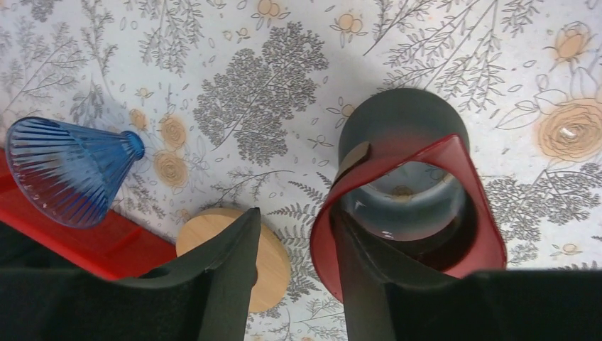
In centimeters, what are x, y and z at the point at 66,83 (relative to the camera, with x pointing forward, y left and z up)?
(29.8, 23.3, 8.9)

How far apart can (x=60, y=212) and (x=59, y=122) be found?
0.275ft

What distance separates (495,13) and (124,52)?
0.285 m

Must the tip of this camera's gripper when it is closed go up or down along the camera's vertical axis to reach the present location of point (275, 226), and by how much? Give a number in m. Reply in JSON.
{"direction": "down", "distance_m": 0.032}

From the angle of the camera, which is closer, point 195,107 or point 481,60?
point 481,60

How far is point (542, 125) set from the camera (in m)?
0.198

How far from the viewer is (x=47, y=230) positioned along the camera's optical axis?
0.283 meters

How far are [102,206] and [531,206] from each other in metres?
0.336

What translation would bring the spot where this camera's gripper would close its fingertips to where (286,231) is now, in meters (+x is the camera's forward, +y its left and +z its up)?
(0.145, 0.013, -0.037)

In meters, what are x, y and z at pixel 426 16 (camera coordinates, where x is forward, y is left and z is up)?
(0.192, -0.079, 0.100)

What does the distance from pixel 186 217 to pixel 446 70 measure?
0.276m

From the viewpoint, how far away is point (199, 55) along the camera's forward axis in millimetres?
246

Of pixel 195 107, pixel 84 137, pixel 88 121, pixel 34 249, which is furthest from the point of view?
pixel 34 249

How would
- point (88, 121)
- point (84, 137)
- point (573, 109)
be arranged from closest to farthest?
1. point (573, 109)
2. point (84, 137)
3. point (88, 121)

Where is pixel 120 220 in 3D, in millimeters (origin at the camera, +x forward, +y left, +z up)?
(341, 205, -53)

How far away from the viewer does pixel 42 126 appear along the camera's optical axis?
22.3 cm

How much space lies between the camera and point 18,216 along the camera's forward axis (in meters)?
0.283

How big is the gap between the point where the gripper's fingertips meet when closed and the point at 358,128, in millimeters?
91

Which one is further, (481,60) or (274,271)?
(274,271)

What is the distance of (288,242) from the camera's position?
0.298 m

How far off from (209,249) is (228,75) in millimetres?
188

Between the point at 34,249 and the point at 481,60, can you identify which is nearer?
the point at 481,60

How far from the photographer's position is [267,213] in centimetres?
29.1

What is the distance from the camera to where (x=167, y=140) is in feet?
0.952

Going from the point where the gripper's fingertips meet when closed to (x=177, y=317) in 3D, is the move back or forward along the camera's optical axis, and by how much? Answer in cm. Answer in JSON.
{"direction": "back", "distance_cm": 9.7}

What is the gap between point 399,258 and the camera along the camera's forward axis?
8.4 cm

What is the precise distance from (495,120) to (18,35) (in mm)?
423
